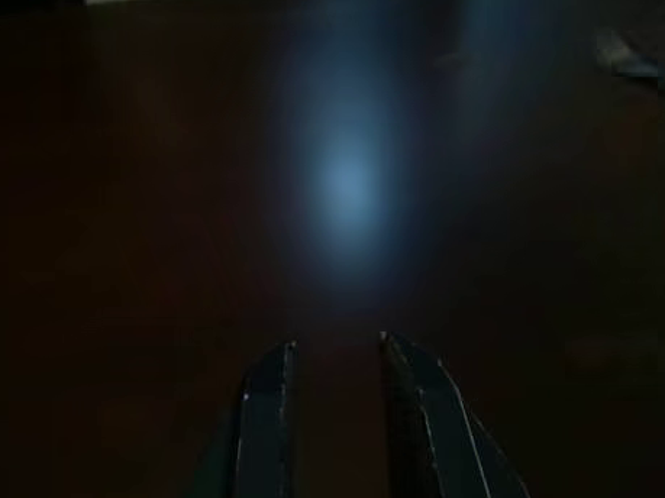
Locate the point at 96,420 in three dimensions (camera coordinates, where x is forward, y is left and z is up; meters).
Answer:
(0.223, 0.092, -0.067)

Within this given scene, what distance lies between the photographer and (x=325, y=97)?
17.04 inches

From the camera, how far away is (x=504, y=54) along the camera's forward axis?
48.4cm

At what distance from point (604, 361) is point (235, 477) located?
0.215 metres

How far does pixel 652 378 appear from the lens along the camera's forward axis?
0.792 feet

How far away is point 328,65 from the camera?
47.4 cm

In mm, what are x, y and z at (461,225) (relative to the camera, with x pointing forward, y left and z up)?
(316, -68, 13)

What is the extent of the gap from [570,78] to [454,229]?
209mm

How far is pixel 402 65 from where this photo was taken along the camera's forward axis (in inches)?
18.54

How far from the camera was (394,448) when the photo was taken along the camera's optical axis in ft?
0.301

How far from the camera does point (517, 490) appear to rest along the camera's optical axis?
73 mm

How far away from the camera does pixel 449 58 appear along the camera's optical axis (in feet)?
1.570

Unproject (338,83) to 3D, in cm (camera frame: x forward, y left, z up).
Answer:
(45.1, -0.4, 12.4)

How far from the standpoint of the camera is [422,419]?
0.273 ft
